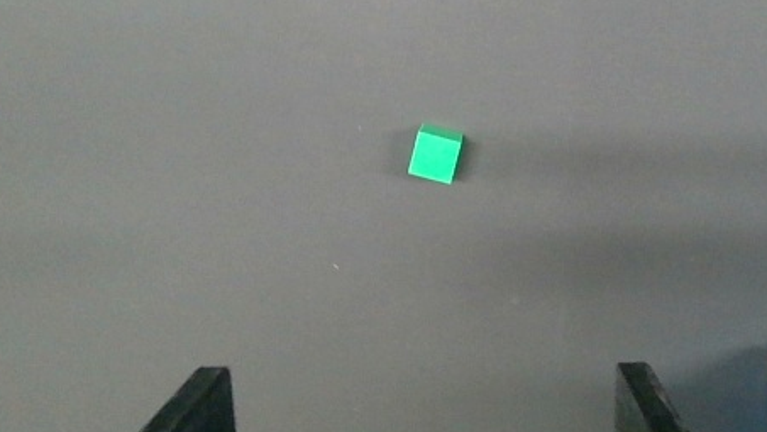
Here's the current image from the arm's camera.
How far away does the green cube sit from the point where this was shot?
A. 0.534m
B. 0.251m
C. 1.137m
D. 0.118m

A. 0.534m

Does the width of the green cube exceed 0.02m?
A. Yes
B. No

A. Yes

